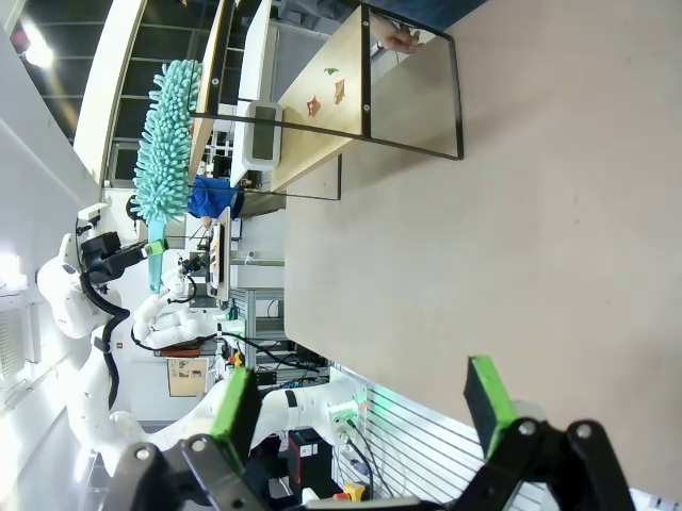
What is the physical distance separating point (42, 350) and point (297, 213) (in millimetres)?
3409

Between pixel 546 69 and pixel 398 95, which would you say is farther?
pixel 398 95

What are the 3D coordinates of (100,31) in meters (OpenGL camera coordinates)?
(-3.246, 3.113, -3.739)

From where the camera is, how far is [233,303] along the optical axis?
269.5 cm

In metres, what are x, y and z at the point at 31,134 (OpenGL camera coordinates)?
(-2.706, 1.115, -2.411)

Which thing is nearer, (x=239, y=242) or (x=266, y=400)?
(x=266, y=400)

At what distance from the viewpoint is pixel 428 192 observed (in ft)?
1.871

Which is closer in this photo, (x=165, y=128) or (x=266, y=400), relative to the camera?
(x=165, y=128)

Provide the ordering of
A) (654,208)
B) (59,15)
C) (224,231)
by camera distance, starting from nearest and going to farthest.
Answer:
(654,208)
(224,231)
(59,15)

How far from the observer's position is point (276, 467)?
251.1 cm

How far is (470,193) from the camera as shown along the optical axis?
0.487 metres

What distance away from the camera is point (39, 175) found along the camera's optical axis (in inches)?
107.90

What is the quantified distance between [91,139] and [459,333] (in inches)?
208.87

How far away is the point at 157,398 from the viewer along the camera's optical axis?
4.779 m

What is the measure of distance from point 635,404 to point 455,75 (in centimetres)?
48.4

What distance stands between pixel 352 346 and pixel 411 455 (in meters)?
0.306

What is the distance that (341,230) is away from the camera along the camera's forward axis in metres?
0.850

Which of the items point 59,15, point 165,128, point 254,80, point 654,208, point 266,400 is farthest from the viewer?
point 59,15

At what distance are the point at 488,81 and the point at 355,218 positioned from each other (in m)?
0.411

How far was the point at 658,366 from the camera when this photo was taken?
245 mm

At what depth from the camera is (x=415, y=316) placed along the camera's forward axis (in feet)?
1.953

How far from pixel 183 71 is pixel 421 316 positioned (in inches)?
21.97

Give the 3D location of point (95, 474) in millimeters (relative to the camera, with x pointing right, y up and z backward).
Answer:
(-3065, -2638, -3530)
